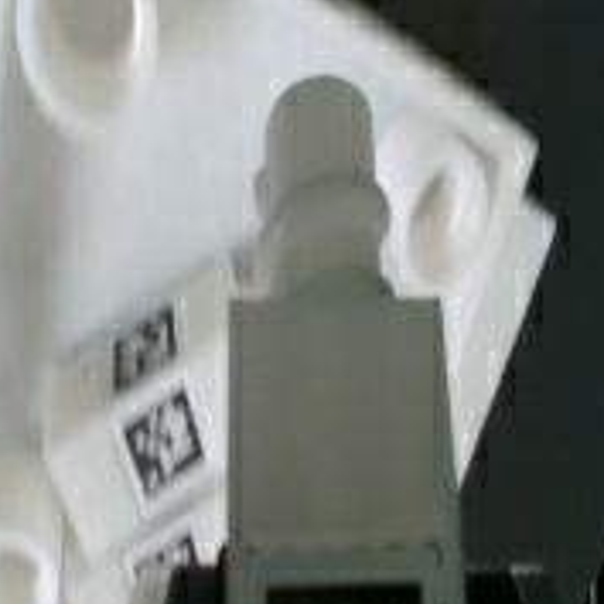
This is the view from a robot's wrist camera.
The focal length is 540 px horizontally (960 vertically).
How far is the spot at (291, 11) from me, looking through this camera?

Approximately 14.8 cm

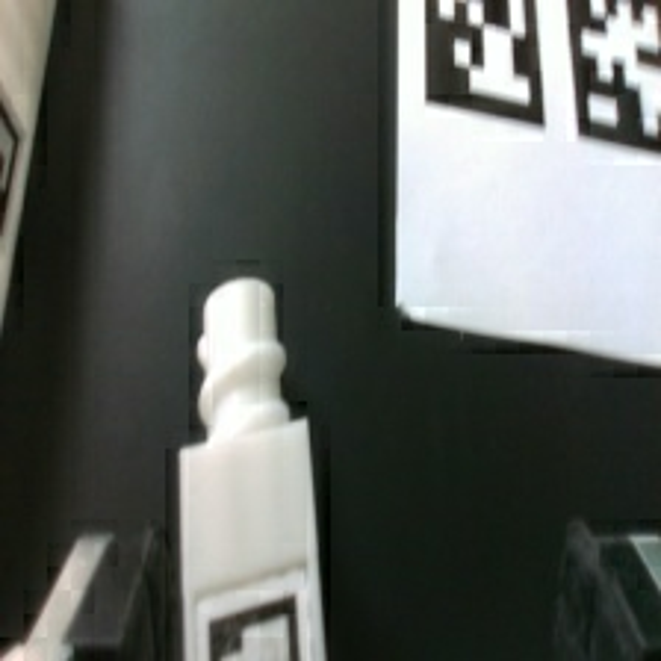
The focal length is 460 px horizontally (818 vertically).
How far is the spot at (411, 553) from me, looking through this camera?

Approximately 14.3 cm

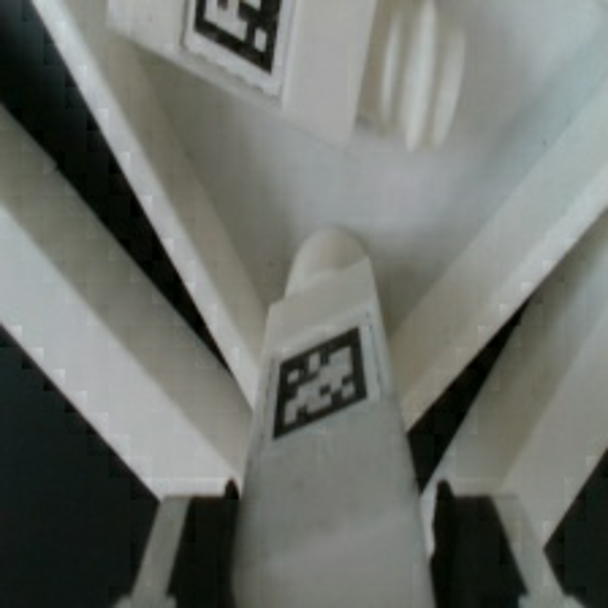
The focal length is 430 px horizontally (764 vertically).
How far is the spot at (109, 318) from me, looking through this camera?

Approximately 13.4 cm

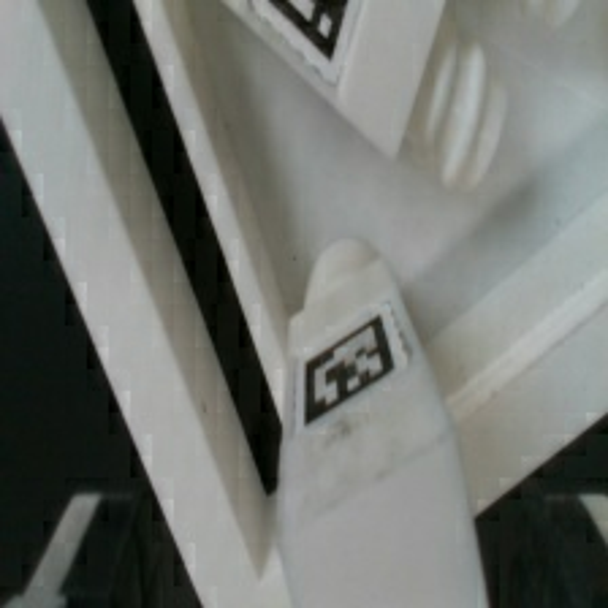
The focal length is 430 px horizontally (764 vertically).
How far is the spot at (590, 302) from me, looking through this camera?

Approximately 13.1 cm

